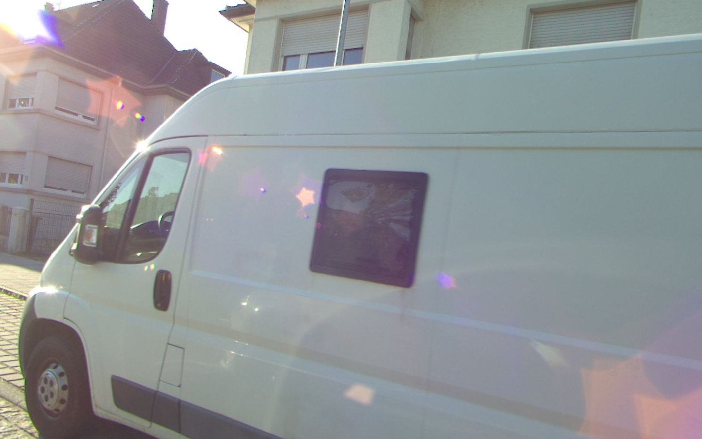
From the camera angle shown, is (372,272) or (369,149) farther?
(369,149)

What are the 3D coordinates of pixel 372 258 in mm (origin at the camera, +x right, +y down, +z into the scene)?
(95, 168, 2167)

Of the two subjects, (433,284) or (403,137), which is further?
(403,137)

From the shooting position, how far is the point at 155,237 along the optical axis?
2.86 m

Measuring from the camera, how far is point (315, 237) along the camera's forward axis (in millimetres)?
2325

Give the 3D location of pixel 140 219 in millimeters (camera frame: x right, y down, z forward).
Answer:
(-1259, 2, 2942)

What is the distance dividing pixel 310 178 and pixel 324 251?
371 millimetres

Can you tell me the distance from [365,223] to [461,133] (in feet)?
1.88

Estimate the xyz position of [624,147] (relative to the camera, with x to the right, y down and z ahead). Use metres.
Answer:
(0.98, -0.25, 1.76)

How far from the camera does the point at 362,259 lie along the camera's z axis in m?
2.20

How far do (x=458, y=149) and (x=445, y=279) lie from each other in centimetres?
53

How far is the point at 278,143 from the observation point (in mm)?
2533

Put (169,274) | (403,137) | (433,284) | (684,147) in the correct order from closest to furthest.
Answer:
(684,147)
(433,284)
(403,137)
(169,274)

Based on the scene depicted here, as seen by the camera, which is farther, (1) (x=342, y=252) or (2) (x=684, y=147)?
(1) (x=342, y=252)

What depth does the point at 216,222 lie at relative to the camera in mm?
2653

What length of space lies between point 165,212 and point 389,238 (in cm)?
138

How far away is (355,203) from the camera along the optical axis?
2310 mm

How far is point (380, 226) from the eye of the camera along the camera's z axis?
2229 millimetres

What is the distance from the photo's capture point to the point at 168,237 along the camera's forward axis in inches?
110

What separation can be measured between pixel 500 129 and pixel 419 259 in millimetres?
603

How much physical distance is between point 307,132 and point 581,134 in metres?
1.24

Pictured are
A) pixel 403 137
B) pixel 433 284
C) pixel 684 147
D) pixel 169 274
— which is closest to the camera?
pixel 684 147

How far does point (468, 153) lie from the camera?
2072 millimetres
